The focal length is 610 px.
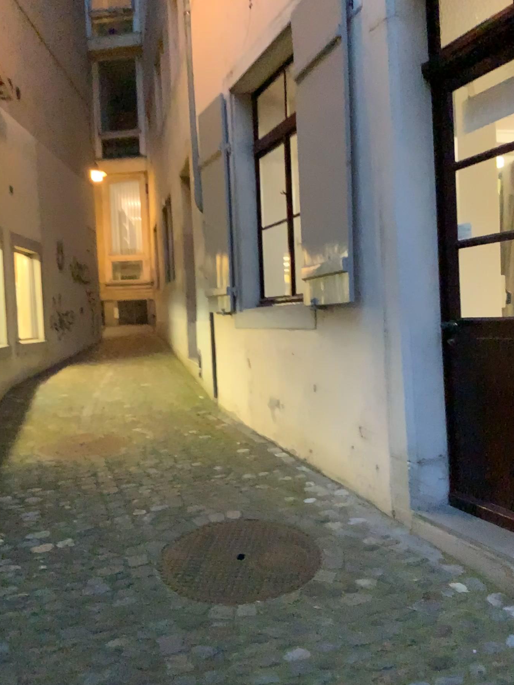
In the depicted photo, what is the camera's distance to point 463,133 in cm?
326

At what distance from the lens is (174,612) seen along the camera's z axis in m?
2.39

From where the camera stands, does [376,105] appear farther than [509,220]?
No

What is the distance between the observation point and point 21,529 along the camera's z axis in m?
3.16

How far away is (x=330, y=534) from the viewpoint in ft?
9.73

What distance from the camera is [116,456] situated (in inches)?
168

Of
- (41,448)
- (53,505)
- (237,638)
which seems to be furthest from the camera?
(41,448)

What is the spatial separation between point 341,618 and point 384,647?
218mm

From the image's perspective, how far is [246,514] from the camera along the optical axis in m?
3.24

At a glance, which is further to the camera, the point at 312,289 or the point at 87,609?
the point at 312,289

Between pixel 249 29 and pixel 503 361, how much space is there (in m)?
3.30

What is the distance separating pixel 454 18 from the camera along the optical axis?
133 inches

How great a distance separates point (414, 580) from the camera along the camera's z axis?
2.52 metres

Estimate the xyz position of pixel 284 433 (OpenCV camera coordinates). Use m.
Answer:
(0.19, 0.65, 4.37)

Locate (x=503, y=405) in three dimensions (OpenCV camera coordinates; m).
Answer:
(1.08, 0.27, 2.69)

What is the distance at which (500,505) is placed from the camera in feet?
8.96

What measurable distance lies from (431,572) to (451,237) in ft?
5.02

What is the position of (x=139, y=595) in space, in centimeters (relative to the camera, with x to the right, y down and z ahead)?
(-48, 103, 252)

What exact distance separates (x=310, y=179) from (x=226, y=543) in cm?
208

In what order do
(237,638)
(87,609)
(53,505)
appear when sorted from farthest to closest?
(53,505), (87,609), (237,638)

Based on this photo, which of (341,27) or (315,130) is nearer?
(341,27)

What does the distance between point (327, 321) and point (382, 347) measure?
601 mm

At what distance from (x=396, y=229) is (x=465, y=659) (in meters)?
1.82
